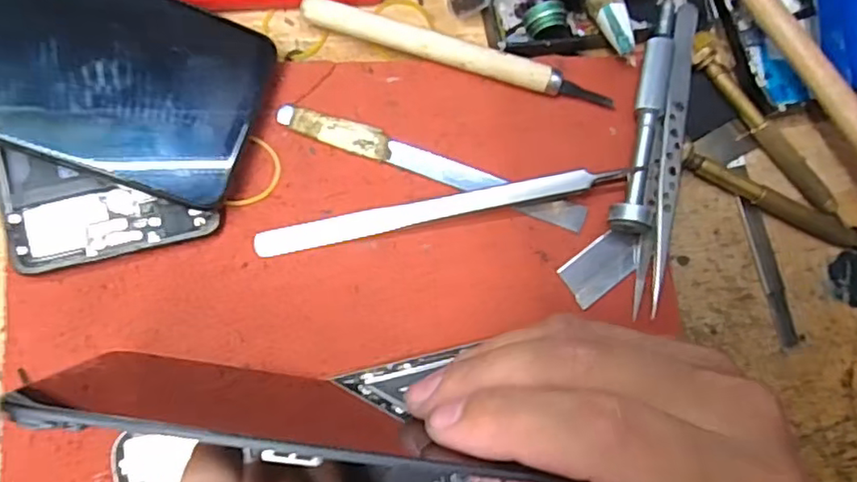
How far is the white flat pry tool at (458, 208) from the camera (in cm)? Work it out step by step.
Opposite edges: (253, 246), (628, 170)
Actual span across the line of sight ≈ 14.9 cm
Apparent span = √((628 - 253)² + (246 - 170)²) = 383 px
Focal length ≈ 610 px
Distance = focal length · actual span / apparent span = 610 · 14.9 / 383 = 23.7 cm
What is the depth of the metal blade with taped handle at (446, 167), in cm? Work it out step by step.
Opposite edges: (277, 109), (586, 218)
Actual span across the line of sight ≈ 13.1 cm
Apparent span = √((586 - 277)² + (218 - 109)²) = 328 px
Distance = focal length · actual span / apparent span = 610 · 13.1 / 328 = 24.4 cm
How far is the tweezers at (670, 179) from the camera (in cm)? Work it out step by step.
Opposite edges: (686, 3), (652, 319)
Actual span across the line of sight ≈ 12.9 cm
Apparent span = √((686 - 652)² + (319 - 3)²) = 318 px
Distance = focal length · actual span / apparent span = 610 · 12.9 / 318 = 24.7 cm
